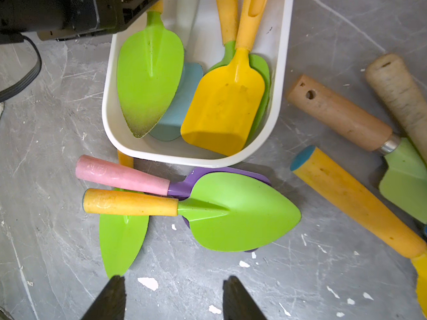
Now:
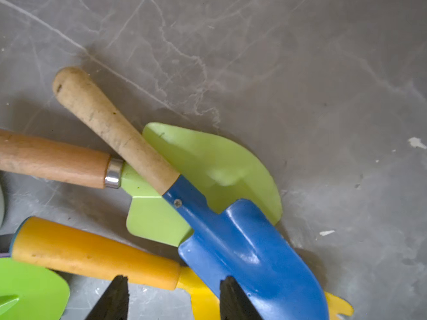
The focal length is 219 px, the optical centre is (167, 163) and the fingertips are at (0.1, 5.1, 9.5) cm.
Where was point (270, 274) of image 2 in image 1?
out of view
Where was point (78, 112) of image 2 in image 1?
[391, 85]
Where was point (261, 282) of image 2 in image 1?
out of view
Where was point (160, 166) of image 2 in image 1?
out of view
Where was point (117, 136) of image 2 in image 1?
[422, 111]
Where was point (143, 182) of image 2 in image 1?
[413, 157]
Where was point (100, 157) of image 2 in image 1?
[387, 124]
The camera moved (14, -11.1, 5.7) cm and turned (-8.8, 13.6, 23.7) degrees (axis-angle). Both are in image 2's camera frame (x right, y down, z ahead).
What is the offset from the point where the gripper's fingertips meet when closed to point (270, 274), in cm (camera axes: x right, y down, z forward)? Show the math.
In image 1: out of view, so can't triangulate
Estimated depth ≈ 12.5 cm
Right of the camera ≈ 5.9 cm
Down from the camera ≈ 6.0 cm
Offset = (right, down, depth) - fingertips = (5.9, 6.0, 12.5) - (0.1, 5.1, 9.5) = (5.8, 0.9, 3.0) cm
Between the fingers? no
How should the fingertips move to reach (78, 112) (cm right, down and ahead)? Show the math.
In image 1: (391, 85)
Lens distortion: small
Without the rotation = (391, 85) rotated by (8.8, -13.6, -23.7) degrees = (270, -6)
Shift in x = 270 - 78 = 192 px
Pixels from centre = 270 - 167 = 103 px
Depth = (focal length × move right - pixels from centre × move ahead) / shift = (219 × 14 - 103 × 5.7) / 192 = (3066 - 587.1) / 192 = 2478.9 / 192 = 12.9 cm
Right of the camera ≈ -5.3 cm
Down from the camera ≈ -2.8 cm
Offset = (right, down, depth) - fingertips = (-5.3, -2.8, 12.9) - (0.1, 5.1, 9.5) = (-5.4, -7.9, 3.4) cm
Between the fingers? no
